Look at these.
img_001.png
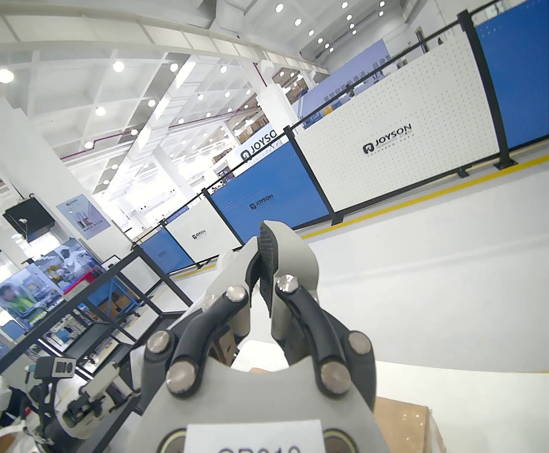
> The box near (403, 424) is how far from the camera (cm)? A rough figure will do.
23 cm
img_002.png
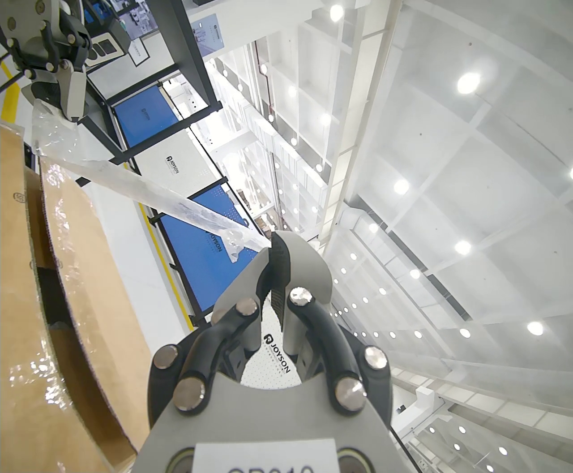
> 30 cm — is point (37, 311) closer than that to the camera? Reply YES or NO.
YES
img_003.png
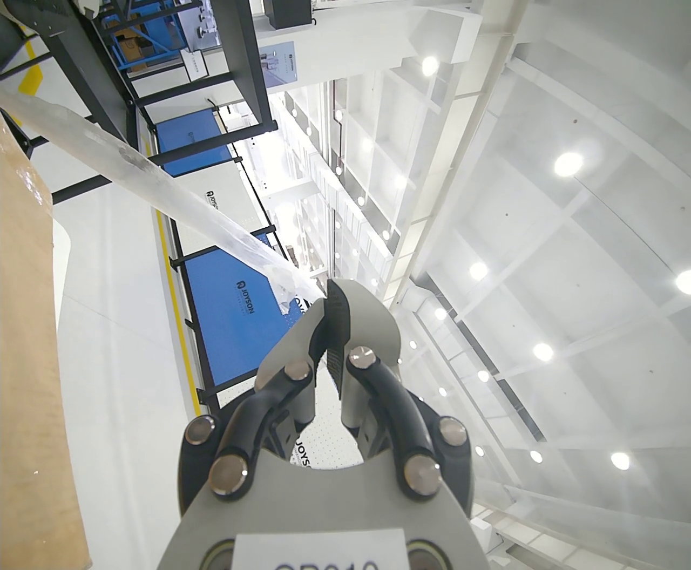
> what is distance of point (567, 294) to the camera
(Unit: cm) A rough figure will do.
279 cm
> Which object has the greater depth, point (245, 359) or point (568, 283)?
Point (568, 283)
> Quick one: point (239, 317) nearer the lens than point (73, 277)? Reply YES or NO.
NO
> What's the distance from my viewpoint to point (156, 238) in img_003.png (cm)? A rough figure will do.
248 cm
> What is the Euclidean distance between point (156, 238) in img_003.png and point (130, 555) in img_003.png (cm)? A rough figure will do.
237 cm
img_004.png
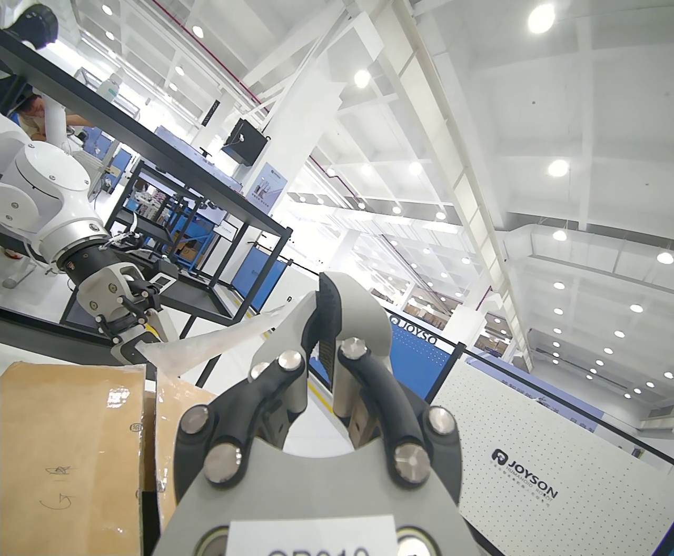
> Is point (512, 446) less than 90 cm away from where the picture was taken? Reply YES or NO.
NO
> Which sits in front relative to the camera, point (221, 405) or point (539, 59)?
Point (221, 405)
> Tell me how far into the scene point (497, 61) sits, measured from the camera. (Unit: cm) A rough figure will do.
232 cm
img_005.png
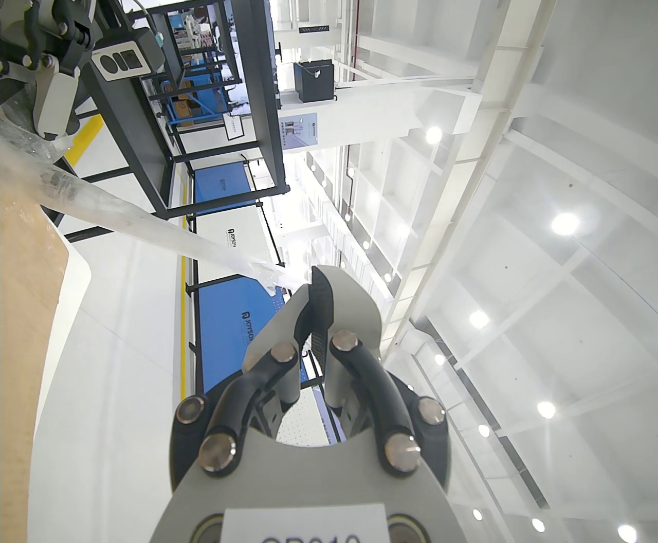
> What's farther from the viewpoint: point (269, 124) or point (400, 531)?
Point (269, 124)
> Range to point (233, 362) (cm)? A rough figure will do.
231 cm
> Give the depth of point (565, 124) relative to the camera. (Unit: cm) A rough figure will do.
206 cm
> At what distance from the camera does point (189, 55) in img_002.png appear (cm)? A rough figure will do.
58 cm
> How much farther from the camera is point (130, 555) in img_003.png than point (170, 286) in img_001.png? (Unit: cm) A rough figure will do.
14 cm
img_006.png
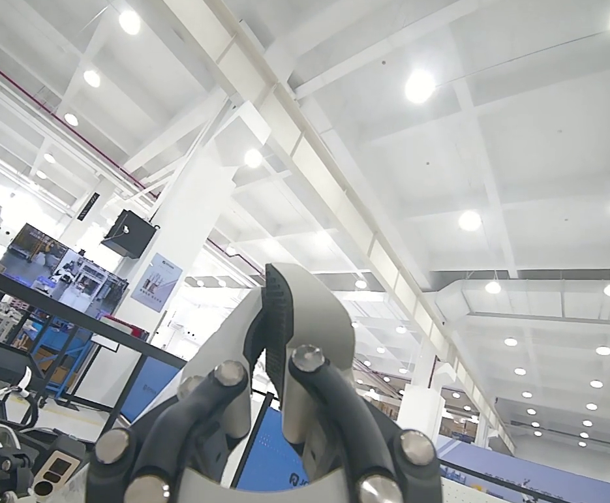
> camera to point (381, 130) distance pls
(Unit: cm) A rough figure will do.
342 cm
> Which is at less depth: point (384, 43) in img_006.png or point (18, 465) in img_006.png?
Point (18, 465) in img_006.png
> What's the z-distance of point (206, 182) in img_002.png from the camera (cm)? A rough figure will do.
281 cm
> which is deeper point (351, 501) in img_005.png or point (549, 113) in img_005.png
Point (549, 113) in img_005.png
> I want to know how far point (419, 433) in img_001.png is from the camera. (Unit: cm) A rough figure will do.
21 cm
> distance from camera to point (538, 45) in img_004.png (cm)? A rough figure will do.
199 cm
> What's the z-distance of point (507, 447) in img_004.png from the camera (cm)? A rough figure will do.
162 cm
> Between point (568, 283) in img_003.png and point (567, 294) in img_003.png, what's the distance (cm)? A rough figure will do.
15 cm
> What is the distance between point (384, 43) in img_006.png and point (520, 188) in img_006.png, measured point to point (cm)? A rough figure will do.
200 cm
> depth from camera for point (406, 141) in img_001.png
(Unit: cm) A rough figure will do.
171 cm
